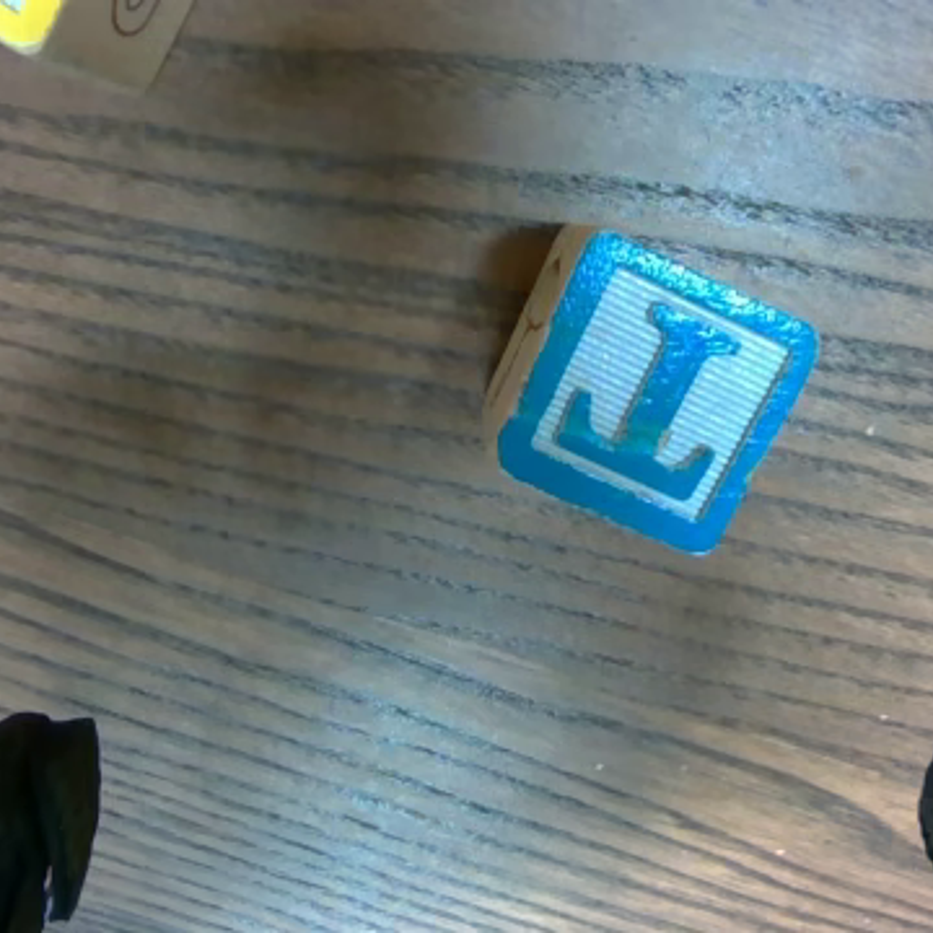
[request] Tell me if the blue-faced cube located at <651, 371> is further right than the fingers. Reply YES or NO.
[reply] YES
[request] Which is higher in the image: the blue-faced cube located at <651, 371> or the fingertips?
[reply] the blue-faced cube located at <651, 371>
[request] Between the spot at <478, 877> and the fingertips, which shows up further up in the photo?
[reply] the fingertips
